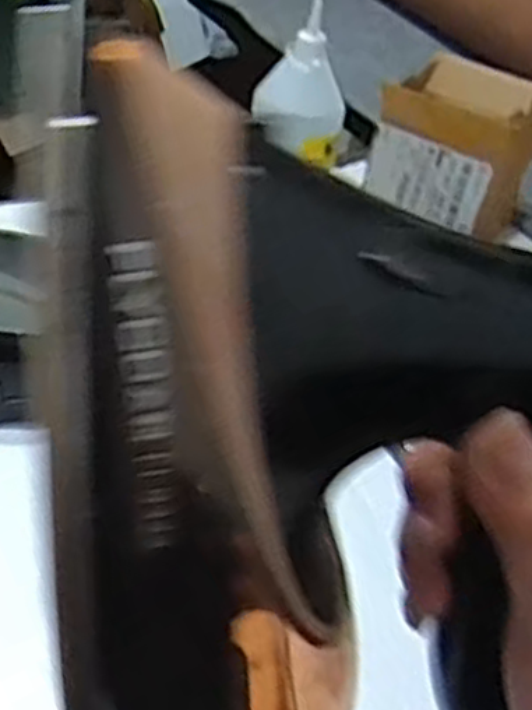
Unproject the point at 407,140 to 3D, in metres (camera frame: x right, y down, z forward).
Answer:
(0.125, -0.193, 0.925)

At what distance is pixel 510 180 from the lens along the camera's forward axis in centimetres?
92.8

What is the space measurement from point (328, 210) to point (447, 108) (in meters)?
0.752

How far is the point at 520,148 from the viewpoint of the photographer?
90.4 cm

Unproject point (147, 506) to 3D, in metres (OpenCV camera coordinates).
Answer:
(-0.026, 0.033, 0.206)

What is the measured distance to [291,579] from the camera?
235 mm

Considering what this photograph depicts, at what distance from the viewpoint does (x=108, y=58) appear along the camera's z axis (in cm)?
19.6

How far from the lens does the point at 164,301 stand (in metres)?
0.199

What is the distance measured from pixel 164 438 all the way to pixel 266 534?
1.57 inches

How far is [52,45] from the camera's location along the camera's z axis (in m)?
0.194

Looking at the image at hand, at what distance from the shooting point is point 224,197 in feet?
0.671

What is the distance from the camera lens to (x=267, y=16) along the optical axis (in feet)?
4.621

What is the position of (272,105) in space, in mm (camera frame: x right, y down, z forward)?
(3, -209, 847)

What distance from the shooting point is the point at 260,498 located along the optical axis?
0.728 feet
